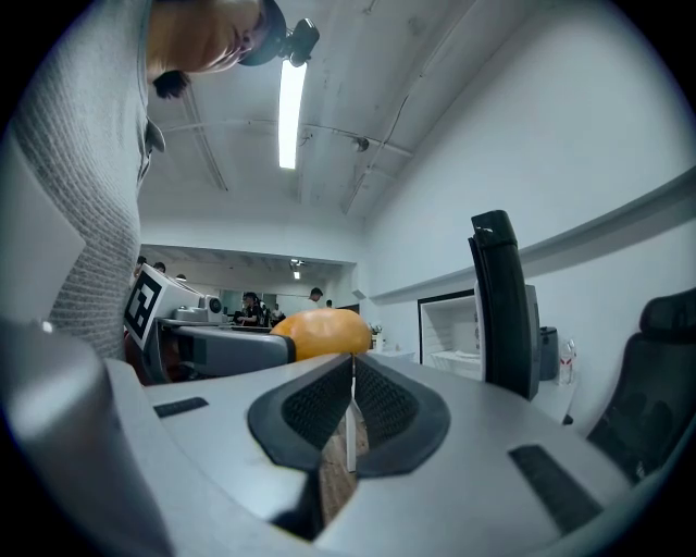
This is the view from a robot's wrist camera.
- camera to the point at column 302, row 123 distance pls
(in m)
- ~1.44m
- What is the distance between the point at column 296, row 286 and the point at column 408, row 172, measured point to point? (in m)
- ~3.95m
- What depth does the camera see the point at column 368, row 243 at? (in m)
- ~2.97m
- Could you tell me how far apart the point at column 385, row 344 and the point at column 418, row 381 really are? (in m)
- ~2.41m
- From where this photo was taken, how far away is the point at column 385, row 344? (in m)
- ~2.22m
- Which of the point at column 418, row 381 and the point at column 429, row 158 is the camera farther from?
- the point at column 429, row 158
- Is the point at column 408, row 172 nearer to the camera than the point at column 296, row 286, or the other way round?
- the point at column 408, row 172
